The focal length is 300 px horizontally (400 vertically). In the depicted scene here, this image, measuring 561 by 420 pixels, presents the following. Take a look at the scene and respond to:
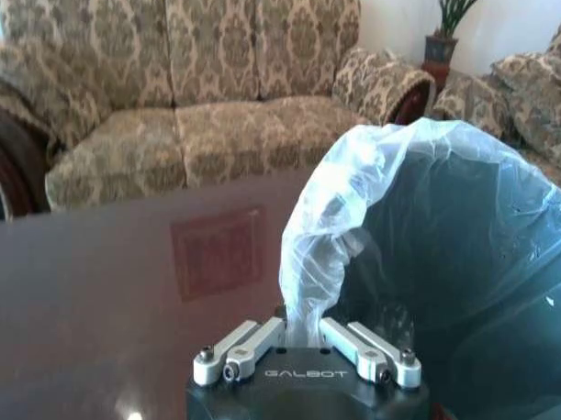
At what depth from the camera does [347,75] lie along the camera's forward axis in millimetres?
1974

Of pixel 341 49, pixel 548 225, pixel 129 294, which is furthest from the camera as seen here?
pixel 341 49

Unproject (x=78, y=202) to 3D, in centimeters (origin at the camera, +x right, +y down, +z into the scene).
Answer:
(-80.7, -2.4, 118.0)

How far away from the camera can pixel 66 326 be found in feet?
1.89

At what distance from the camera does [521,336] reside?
272 millimetres

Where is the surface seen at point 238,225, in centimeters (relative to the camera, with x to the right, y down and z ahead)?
(-12.2, 3.2, 85.6)

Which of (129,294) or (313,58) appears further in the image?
(313,58)

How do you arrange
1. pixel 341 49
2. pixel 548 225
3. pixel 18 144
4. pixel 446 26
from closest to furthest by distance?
pixel 548 225 → pixel 18 144 → pixel 341 49 → pixel 446 26

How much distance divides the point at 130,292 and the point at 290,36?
5.289 feet

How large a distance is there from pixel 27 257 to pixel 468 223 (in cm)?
92.2

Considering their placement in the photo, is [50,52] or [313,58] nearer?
[50,52]

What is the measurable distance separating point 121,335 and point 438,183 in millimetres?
573

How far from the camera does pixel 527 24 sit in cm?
278.6

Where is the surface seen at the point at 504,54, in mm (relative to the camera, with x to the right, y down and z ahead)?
(2123, -1107, 2815)

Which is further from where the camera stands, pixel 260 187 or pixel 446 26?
pixel 446 26

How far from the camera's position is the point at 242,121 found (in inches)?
61.31

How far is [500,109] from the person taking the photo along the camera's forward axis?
4.957 feet

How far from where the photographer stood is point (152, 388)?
490 millimetres

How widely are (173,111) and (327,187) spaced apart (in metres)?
1.66

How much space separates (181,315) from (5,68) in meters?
1.15

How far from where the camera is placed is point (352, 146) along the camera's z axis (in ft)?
0.77

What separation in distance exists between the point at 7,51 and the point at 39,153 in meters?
0.31

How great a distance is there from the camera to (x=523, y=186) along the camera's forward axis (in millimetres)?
258
